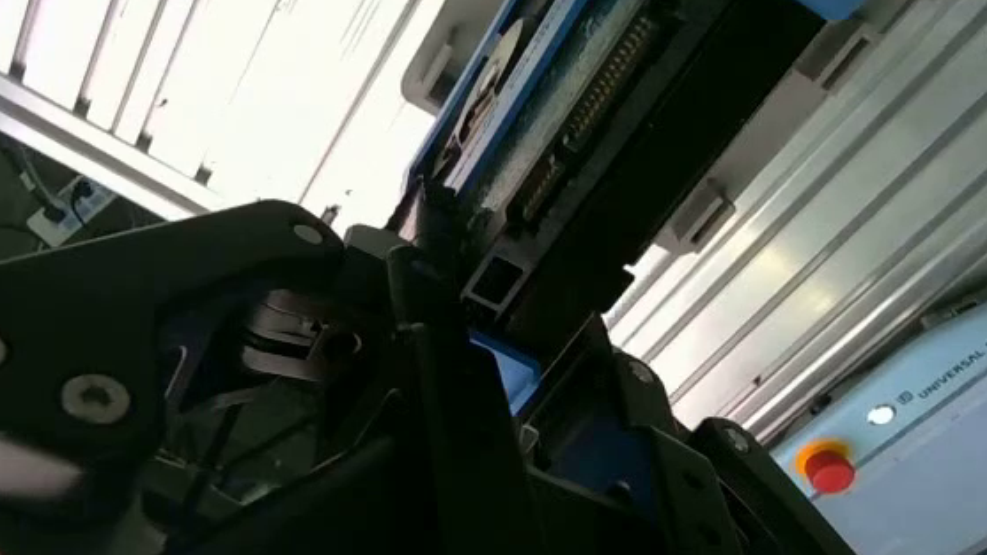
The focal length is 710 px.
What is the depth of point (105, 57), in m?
0.412
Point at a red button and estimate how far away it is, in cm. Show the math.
Pixel: (831, 472)
Edges: (810, 482), (849, 462)
Span in the image = √((849 - 810)² + (482 - 462)²) = 44 px
Real span ≈ 2.8 cm
Distance from the camera = focal length · real span / span in the image = 710 · 2.8 / 44 = 45.2 cm
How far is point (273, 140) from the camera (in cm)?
43.1
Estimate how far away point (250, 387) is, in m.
0.105
